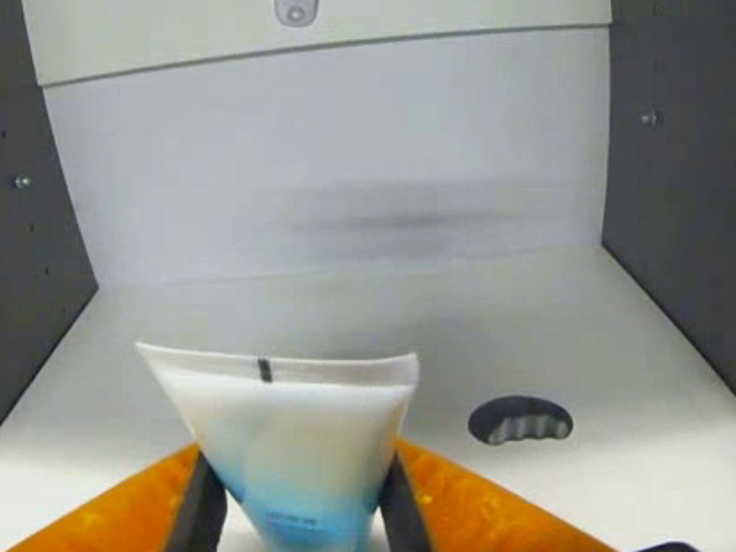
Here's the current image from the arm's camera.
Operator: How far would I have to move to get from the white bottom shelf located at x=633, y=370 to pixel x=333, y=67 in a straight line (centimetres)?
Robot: My estimate is 25.3 centimetres.
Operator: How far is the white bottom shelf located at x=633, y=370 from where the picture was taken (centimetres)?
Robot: 28.3 centimetres or so.
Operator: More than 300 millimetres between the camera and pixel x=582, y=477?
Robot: No.
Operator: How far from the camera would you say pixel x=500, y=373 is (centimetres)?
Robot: 29.5 centimetres.
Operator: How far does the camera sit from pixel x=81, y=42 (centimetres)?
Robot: I'd estimate 29.2 centimetres.
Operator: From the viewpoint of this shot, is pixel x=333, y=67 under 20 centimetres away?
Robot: No.
